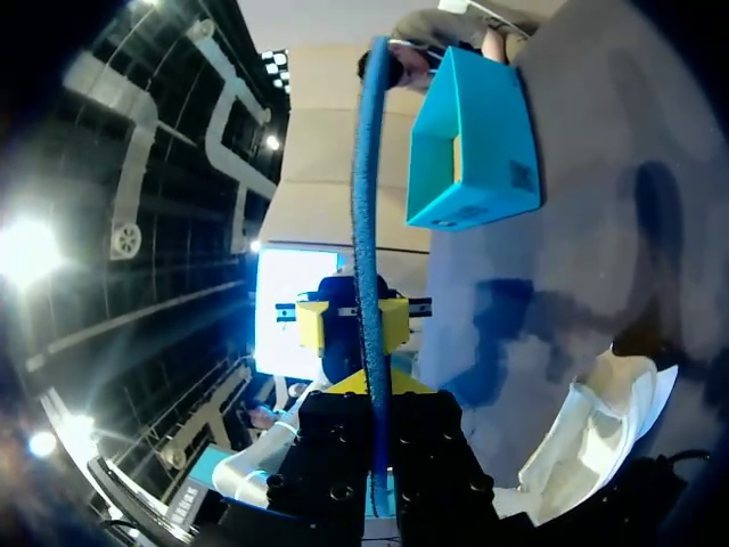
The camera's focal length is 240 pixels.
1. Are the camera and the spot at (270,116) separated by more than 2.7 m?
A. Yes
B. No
A
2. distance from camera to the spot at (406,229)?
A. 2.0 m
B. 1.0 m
A
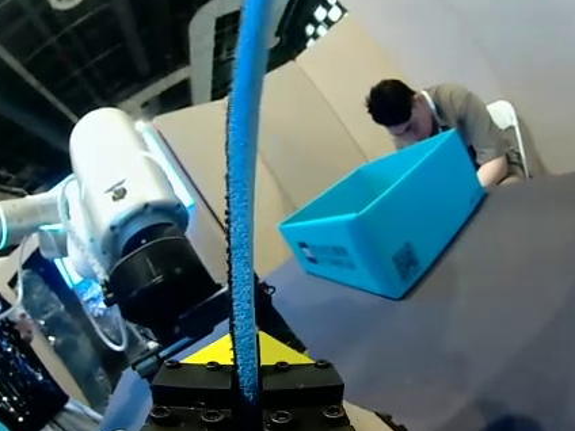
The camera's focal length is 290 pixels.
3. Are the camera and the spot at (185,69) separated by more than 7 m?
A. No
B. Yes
A
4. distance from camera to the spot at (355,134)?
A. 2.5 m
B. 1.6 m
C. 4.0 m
A
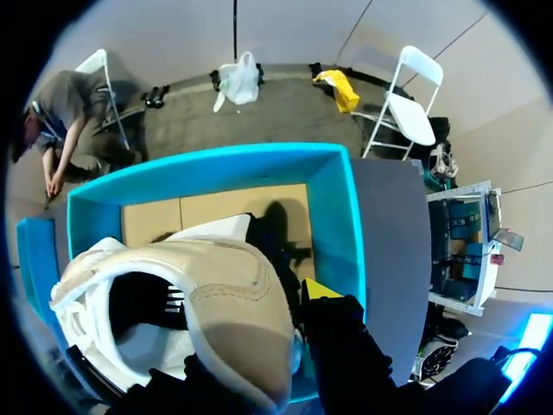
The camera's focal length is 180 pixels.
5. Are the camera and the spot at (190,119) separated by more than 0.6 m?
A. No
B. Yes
B
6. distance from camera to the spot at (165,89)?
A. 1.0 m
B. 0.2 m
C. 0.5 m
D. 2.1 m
A
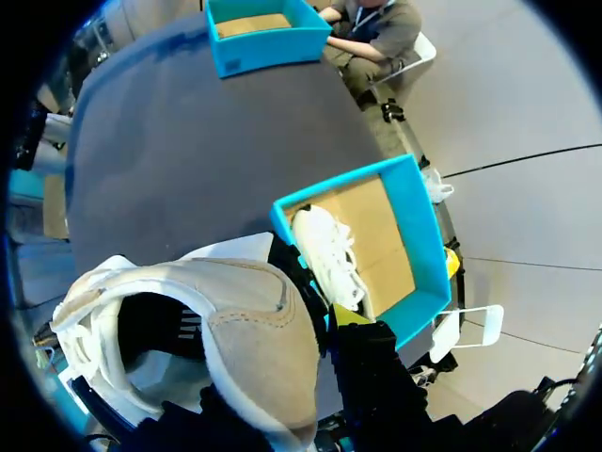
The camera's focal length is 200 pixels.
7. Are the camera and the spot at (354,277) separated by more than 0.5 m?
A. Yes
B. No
B
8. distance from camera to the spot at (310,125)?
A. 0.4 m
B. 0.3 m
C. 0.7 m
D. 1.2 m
A
